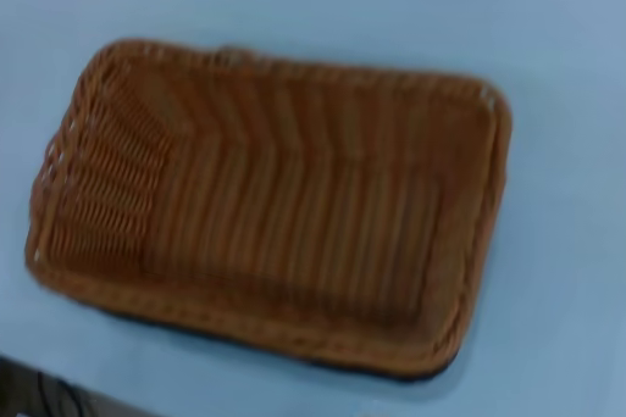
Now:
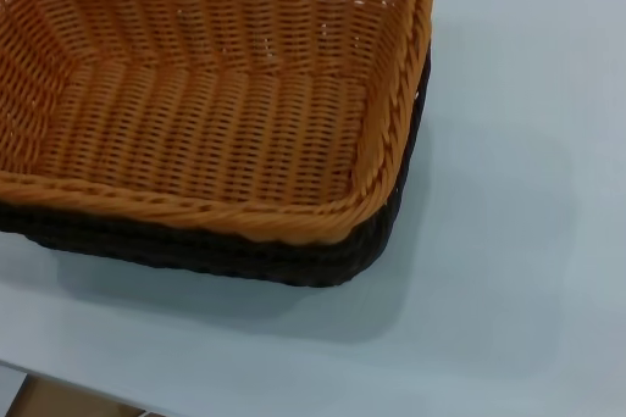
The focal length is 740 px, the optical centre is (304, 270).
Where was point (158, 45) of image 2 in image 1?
[249, 129]
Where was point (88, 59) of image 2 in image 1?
[185, 135]
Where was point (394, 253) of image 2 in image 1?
hidden
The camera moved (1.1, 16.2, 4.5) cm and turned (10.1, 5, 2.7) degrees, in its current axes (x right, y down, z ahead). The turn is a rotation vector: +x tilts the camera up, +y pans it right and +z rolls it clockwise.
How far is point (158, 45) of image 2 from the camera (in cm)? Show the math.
Match in image 1: (249, 129)
Lens distortion: small
Corrected for the turn = (249, 129) rotated by (-10.1, -5, -2.7) degrees = (181, 265)
Shift in y = 265 − 45 = 220 px
Pixels from centre = 265 − 270 = -5 px
Depth = (focal length × move down − pixels from centre × move ahead) ÷ shift = (740 × 16.2 − (-5) × 4.5) ÷ 220 = (11988 − (-22.5)) ÷ 220 = 12010.5 ÷ 220 = 54.6 cm
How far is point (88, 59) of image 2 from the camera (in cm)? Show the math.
Match in image 1: (185, 135)
Lens distortion: small
Corrected for the turn = (185, 135) rotated by (-10.1, -5, -2.7) degrees = (117, 273)
Shift in y = 273 − 59 = 214 px
Pixels from centre = 273 − 270 = 3 px
Depth = (focal length × move down − pixels from centre × move ahead) ÷ shift = (740 × 16.2 − 3 × 4.5) ÷ 214 = (11988 − 13.5) ÷ 214 = 11974.5 ÷ 214 = 56.0 cm
